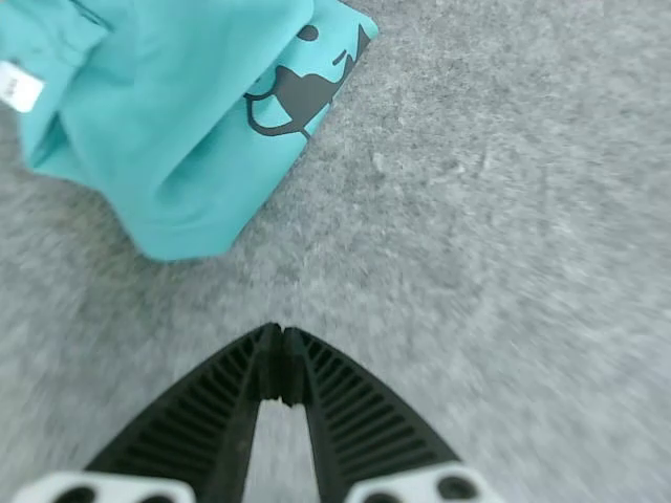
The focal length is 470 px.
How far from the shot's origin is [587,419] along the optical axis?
0.22m

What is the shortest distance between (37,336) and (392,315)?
16.5 cm

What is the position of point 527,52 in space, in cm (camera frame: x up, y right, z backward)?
(9.9, 10.2, -24.7)

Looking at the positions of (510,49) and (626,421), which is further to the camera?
(510,49)

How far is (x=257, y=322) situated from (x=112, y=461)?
14.4 centimetres

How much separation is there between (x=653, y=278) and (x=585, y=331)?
0.140 ft

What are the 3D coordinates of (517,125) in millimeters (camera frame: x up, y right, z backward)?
(60, 94, -240)

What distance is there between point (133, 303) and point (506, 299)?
175 mm

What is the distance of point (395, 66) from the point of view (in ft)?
0.81

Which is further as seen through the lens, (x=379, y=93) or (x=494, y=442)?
(x=379, y=93)

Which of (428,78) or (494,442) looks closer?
(494,442)

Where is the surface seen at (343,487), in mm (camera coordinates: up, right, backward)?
(-40, 2, -79)

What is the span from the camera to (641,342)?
0.726 feet

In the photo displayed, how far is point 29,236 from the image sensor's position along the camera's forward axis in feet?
0.76

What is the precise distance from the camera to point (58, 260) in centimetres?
22.8

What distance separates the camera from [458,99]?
0.24 m

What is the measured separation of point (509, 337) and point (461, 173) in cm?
8.2

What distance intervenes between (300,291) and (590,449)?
0.488 feet

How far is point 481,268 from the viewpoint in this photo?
22.7 cm

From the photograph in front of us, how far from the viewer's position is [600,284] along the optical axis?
8.88 inches

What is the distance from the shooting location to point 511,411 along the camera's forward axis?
21.6 centimetres
